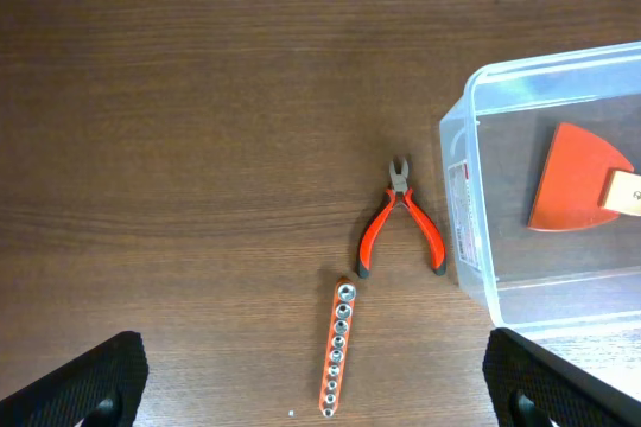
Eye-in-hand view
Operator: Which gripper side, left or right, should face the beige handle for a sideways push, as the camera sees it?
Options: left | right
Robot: right
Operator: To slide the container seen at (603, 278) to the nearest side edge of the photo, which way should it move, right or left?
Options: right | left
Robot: right
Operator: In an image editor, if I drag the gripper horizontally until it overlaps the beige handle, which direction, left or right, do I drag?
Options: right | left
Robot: right
